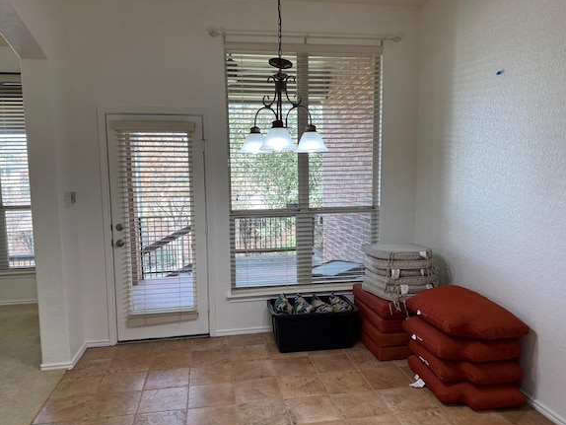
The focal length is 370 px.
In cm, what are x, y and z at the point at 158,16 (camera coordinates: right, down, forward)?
(-103, -162, 311)

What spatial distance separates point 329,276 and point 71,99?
271 centimetres

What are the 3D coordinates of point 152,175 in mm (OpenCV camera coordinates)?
(-1105, -316, 3169)

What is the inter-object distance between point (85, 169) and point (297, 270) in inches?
80.1

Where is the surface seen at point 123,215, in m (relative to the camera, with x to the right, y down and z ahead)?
(-1.35, 0.03, 3.17)

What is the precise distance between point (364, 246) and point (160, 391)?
196 centimetres

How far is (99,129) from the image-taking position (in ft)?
10.1

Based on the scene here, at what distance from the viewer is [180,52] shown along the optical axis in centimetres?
315

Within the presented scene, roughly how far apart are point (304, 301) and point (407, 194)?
142 centimetres

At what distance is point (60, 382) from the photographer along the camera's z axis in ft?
8.71

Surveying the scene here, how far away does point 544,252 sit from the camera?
218 cm

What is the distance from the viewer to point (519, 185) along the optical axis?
2358mm

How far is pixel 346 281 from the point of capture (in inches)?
143

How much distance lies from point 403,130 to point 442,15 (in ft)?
3.18

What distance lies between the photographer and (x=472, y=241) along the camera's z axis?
2811 mm

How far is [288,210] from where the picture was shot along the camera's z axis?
11.3ft

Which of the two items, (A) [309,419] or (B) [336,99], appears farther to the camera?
(B) [336,99]

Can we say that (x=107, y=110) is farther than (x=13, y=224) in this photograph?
No

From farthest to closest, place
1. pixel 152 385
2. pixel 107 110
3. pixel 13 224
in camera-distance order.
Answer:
pixel 13 224 → pixel 107 110 → pixel 152 385

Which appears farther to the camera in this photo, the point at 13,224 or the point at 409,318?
the point at 13,224

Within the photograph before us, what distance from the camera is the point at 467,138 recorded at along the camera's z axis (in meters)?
2.85

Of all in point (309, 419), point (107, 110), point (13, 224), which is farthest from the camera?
point (13, 224)

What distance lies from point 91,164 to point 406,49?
2.96m
